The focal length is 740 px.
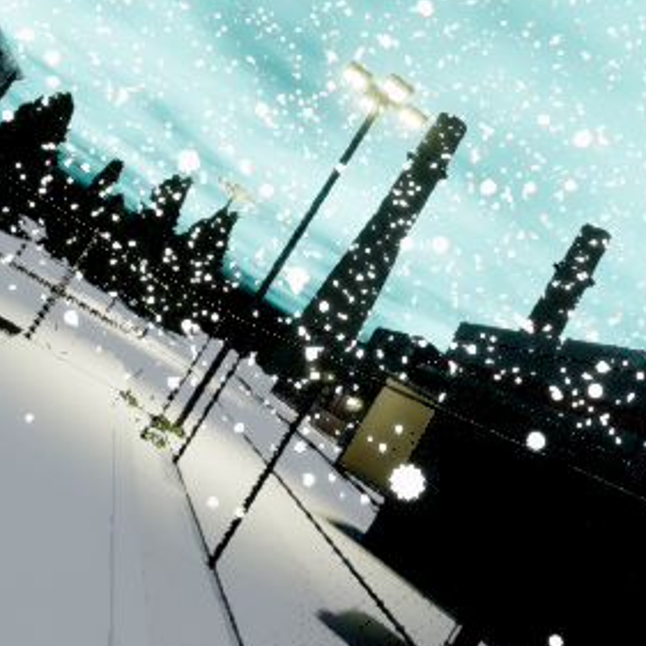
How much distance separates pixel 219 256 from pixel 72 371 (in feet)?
165

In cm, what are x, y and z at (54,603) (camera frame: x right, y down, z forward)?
(-206, 213, 581)

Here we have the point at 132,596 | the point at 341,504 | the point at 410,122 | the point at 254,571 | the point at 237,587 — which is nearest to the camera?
the point at 132,596

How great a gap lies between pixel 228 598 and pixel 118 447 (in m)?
3.96

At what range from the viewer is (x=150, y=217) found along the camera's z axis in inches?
2819

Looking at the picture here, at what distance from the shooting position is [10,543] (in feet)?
20.8

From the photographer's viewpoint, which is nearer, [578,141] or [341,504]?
[578,141]

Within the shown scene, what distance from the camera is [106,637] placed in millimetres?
5799

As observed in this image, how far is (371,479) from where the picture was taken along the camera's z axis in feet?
61.3

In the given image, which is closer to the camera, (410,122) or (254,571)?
(254,571)

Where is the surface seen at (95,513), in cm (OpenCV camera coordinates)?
(-252, 209, 835)

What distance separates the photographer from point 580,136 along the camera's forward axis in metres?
7.23

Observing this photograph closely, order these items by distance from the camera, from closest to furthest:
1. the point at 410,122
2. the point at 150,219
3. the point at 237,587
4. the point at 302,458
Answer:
1. the point at 237,587
2. the point at 410,122
3. the point at 302,458
4. the point at 150,219

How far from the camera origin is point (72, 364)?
1726 centimetres

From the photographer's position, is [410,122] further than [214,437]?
No

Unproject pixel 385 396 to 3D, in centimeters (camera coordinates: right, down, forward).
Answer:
(162, 186, 1933)

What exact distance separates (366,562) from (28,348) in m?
8.87

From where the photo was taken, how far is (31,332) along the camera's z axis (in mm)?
18205

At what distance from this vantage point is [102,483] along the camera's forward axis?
958cm

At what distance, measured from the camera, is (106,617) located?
6.13 meters

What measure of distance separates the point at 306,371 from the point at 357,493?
39.0 m

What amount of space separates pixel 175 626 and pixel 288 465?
61.9 ft

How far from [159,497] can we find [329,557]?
203 inches
